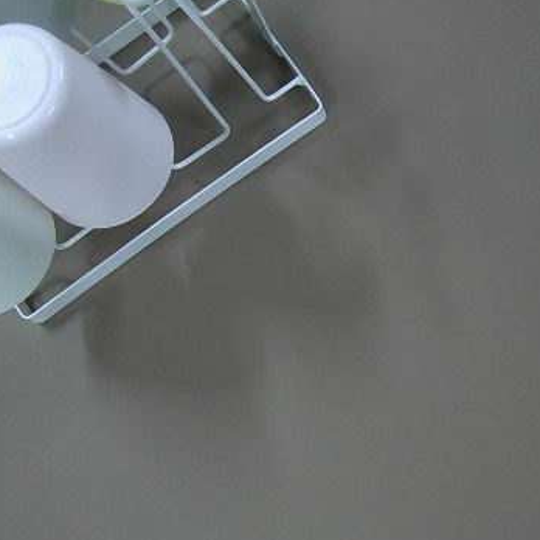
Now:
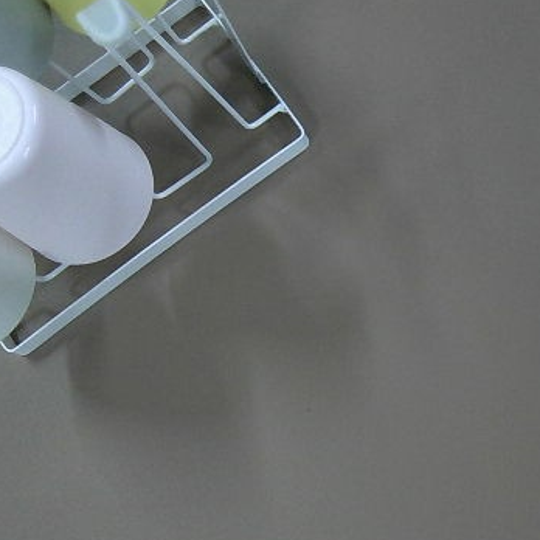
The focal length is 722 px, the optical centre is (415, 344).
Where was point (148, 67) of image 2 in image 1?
[169, 38]
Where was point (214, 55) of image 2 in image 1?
[234, 28]
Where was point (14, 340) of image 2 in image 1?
[30, 307]
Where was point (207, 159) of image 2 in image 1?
[225, 130]
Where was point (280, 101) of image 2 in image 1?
[298, 74]
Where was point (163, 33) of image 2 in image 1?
[186, 1]
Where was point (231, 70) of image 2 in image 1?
[250, 43]
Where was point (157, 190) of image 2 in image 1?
[176, 159]
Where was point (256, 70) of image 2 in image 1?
[275, 43]
